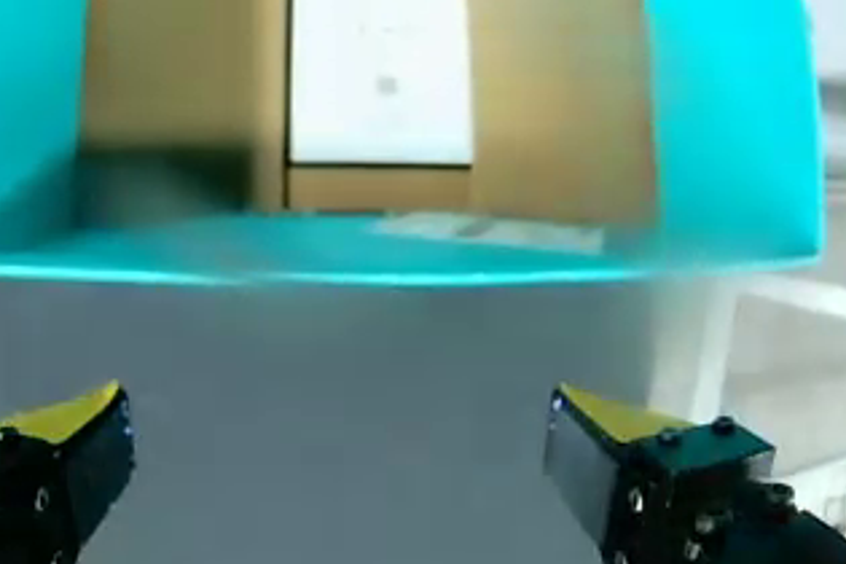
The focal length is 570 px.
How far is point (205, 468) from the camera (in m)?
0.349
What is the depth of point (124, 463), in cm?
9.8
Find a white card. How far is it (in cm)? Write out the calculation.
Pixel: (377, 41)
Edges: (291, 41), (468, 41)
Size in the image = 468 - 291 = 177 px
True size ≈ 11.2 cm
Distance = focal length · true size / size in the image = 570 · 11.2 / 177 = 36.1 cm
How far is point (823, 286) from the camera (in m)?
0.358
